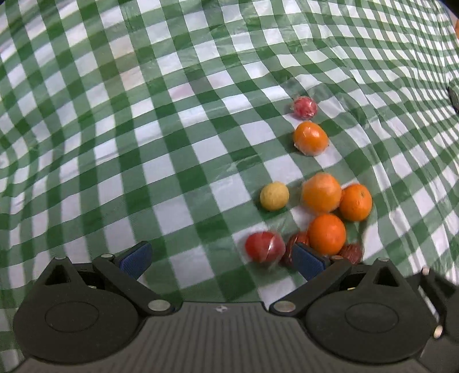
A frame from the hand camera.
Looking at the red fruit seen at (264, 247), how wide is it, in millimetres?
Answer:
Approximately 35 mm
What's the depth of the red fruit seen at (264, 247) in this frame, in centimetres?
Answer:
Approximately 16.6 cm
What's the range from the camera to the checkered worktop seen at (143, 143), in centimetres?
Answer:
Approximately 24.4 cm
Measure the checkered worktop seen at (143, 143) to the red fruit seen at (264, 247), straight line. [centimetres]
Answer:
Approximately 18.4 cm
